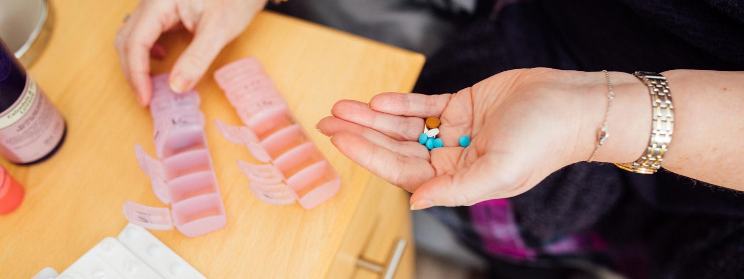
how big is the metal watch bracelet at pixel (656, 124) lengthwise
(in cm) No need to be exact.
6 centimeters
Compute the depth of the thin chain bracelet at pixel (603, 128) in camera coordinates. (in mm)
339 millimeters
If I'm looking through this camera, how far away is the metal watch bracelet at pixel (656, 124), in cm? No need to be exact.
34 centimeters
